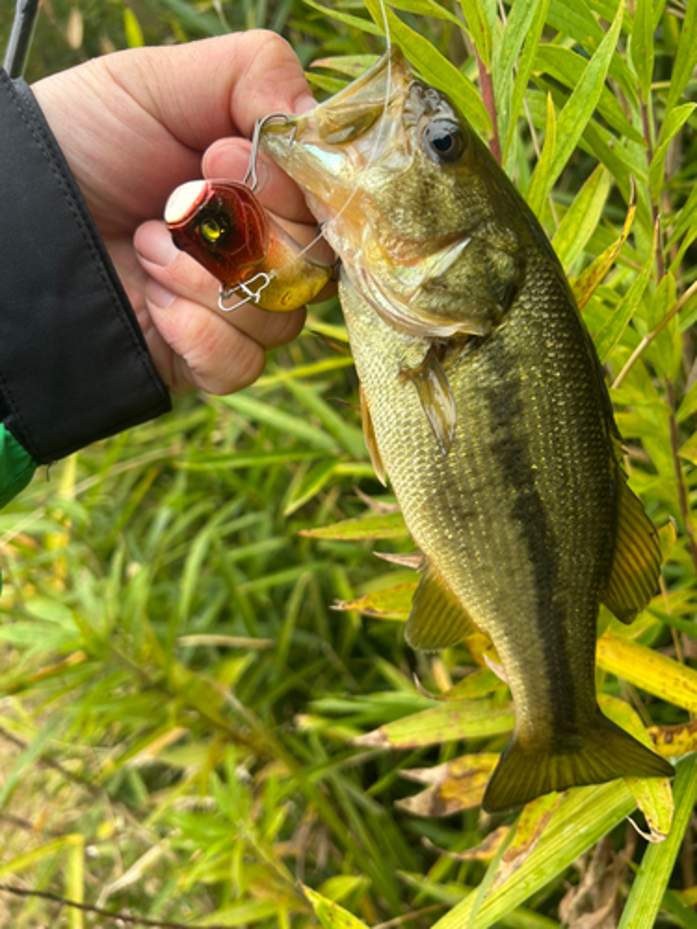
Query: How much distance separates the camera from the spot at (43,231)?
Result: about 43.1 cm
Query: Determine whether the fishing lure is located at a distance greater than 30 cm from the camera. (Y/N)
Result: Y
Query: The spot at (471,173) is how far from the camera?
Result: about 38.8 cm
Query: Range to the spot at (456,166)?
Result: about 38.8 cm
